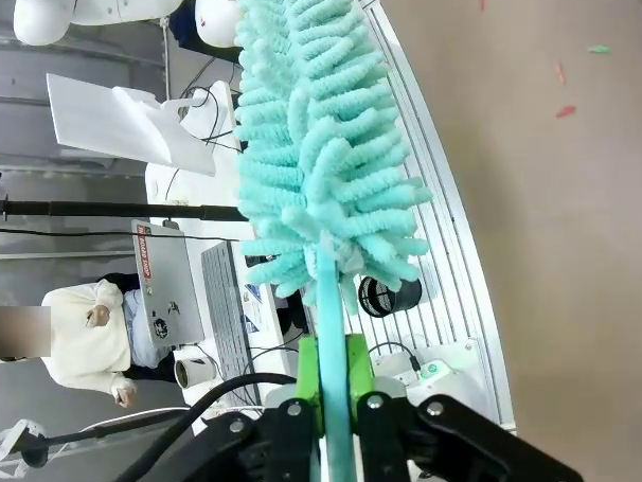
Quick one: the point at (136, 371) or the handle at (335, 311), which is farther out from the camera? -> The point at (136, 371).
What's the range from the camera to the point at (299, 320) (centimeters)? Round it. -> 96 centimetres.
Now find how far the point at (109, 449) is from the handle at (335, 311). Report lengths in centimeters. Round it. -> 244 centimetres.
